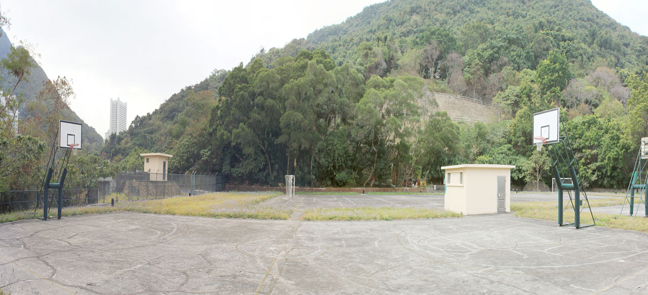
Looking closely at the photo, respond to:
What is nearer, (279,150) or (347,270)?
(347,270)

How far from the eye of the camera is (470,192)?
51.6 ft

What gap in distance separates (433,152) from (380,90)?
6935mm

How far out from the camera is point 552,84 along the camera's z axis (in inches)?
2113

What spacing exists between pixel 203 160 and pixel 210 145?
2.04 meters

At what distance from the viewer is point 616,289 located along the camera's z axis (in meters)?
5.72

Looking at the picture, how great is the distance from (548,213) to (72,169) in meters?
21.0

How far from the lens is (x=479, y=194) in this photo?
52.3 ft

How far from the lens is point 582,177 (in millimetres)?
38662

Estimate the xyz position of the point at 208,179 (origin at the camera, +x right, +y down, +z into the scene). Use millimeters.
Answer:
(-9607, 2544, 35379)

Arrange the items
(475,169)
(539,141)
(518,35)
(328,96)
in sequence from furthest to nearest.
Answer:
(518,35)
(328,96)
(475,169)
(539,141)

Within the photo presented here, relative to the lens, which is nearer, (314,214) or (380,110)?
(314,214)

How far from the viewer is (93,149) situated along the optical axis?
67.4m

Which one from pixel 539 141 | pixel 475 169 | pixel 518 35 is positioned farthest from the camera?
pixel 518 35

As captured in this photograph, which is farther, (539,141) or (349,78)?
(349,78)

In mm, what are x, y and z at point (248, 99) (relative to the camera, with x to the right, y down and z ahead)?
(-6281, -4044, 35026)

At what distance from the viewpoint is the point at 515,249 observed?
880 cm

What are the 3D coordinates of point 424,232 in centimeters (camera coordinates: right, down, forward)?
(260, 219, 1120)

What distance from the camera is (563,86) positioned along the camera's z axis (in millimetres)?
55943

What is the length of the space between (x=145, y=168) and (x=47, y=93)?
8.98 m

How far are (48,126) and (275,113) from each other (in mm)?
15393

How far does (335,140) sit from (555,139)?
22692 millimetres

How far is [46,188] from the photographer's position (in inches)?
523
